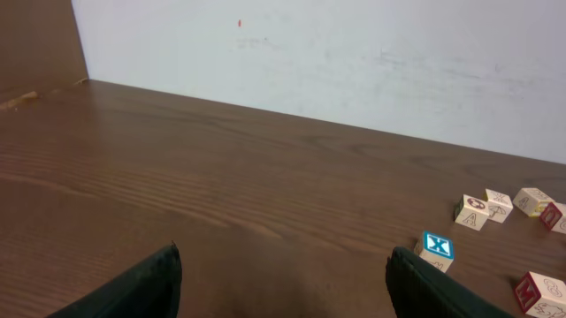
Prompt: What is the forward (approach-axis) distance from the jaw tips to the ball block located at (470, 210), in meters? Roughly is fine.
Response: 0.23

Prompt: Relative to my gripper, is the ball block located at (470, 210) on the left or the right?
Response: right

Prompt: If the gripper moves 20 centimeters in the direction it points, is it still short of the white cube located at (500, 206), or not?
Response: Yes.

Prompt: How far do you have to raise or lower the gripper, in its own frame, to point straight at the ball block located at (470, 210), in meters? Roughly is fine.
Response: 0.15 down

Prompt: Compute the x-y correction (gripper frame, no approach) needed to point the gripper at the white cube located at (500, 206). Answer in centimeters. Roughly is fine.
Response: 28 to the right, 15 down

